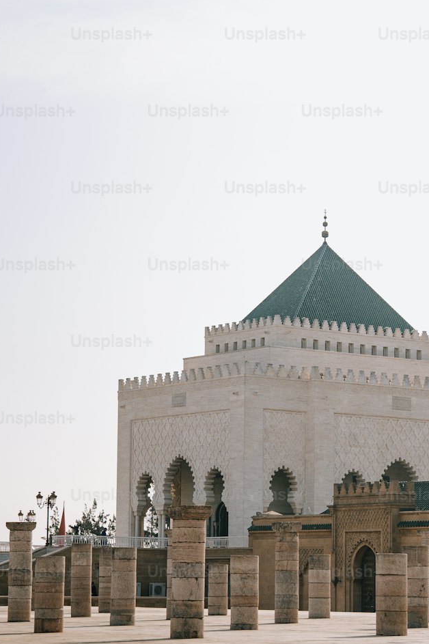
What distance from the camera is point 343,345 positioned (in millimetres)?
40635

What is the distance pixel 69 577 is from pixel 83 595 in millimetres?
14581

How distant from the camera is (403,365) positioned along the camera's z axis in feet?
135

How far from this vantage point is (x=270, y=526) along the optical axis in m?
34.6

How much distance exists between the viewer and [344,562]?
32.3m

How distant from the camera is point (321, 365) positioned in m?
40.0

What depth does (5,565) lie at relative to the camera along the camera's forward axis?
117 ft

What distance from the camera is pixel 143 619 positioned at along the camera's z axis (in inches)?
796

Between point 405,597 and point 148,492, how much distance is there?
86.0 feet

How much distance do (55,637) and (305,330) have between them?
26511mm

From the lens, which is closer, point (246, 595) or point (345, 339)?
point (246, 595)

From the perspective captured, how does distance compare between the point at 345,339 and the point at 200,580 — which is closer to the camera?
the point at 200,580

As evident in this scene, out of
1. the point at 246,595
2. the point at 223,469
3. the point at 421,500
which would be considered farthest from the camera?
the point at 223,469

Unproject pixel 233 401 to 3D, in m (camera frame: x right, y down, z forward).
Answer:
(0.50, 2.13, 38.32)

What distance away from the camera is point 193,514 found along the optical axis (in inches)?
577

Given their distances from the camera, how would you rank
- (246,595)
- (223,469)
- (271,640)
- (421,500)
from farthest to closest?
(223,469) > (421,500) > (246,595) > (271,640)

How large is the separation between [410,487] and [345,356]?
8.12 metres

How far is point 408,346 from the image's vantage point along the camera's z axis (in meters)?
41.7

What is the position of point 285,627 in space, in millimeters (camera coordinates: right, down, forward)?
(876, 3793, 17712)

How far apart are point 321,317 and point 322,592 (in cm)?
2005

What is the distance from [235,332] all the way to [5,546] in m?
8.90

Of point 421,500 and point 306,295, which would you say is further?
point 306,295

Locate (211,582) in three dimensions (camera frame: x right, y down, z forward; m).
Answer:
(-0.05, 4.02, 22.06)
